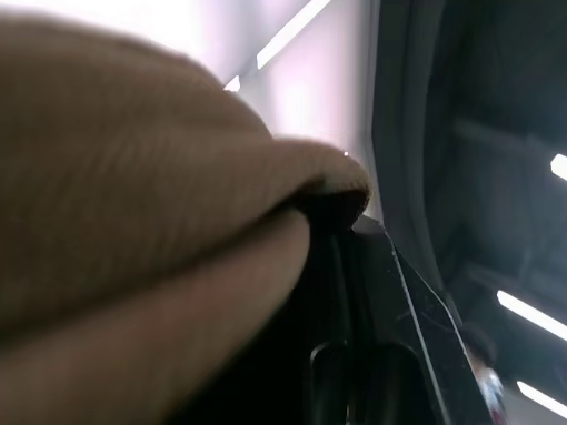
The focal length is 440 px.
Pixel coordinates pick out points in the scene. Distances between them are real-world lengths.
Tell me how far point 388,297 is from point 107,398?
4.2 cm

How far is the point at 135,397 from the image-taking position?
0.203ft

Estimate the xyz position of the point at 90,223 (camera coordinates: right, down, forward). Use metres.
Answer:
(-0.029, 0.002, 0.066)

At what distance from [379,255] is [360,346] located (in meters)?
0.016

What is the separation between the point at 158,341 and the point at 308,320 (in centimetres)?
2.2

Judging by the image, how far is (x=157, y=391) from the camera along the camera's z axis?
0.063m

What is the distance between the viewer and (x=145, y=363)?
63 mm

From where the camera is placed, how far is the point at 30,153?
0.214 ft

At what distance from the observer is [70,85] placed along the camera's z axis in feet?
0.222

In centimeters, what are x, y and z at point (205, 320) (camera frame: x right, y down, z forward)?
(-1.2, 1.6, 6.7)

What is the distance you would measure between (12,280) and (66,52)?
0.118 feet

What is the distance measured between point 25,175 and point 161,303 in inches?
1.09

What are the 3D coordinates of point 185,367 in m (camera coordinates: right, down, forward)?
(-0.014, 0.023, 0.065)

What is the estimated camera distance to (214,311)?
6.8 centimetres

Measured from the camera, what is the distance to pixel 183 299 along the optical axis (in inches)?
2.67

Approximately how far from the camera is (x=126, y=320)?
0.066 m

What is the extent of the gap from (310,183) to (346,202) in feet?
0.039

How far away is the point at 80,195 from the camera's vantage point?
0.216ft
